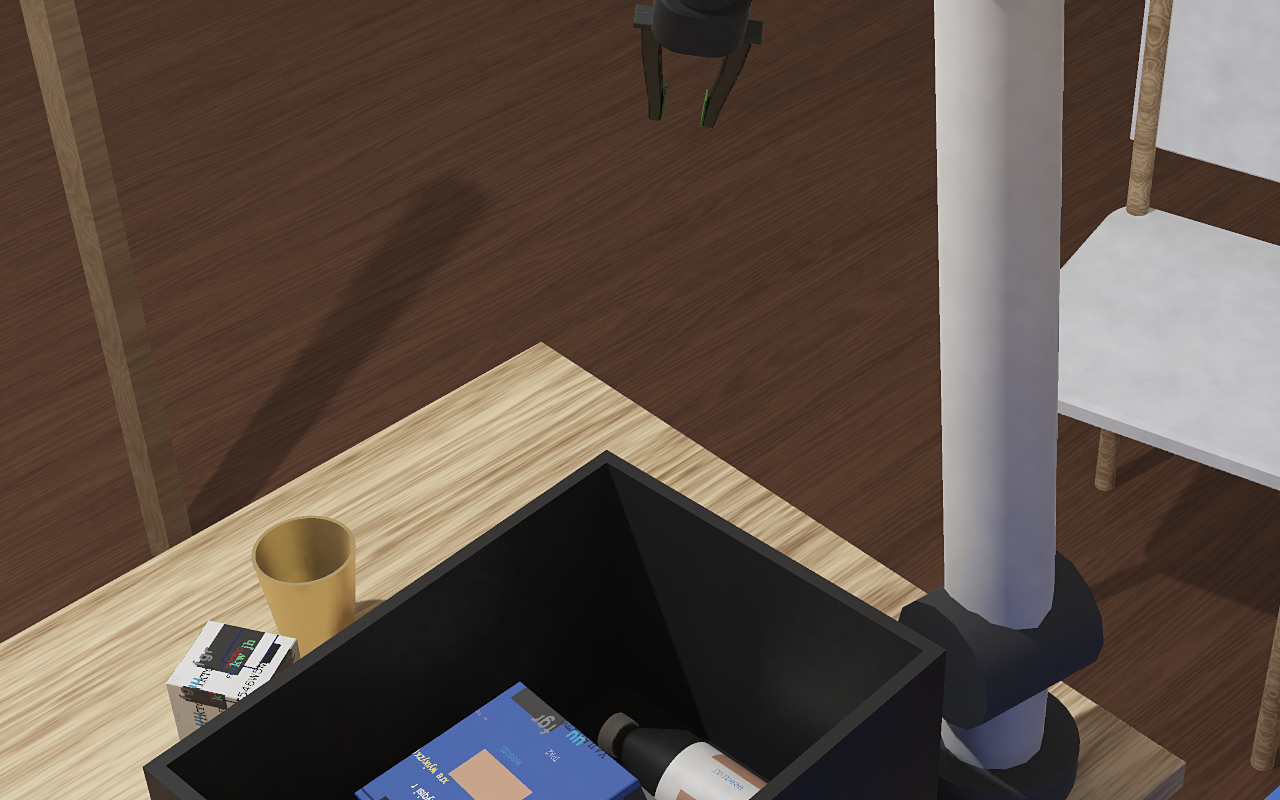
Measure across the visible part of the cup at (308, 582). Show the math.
Real span ≈ 7.2 cm
Opposite edges: (266, 599), (355, 564)
Span in the image = √((355 - 266)² + (599 - 564)²) = 96 px
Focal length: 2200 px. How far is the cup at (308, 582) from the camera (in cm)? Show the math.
Depth = focal length × real span / span in the image = 2200 × 7.2 / 96 = 165.0 cm
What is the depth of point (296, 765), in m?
1.43
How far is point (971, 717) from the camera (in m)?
1.49
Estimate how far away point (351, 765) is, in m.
1.47
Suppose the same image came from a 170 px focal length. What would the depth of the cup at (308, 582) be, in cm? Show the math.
Depth = focal length × real span / span in the image = 170 × 7.2 / 96 = 12.8 cm
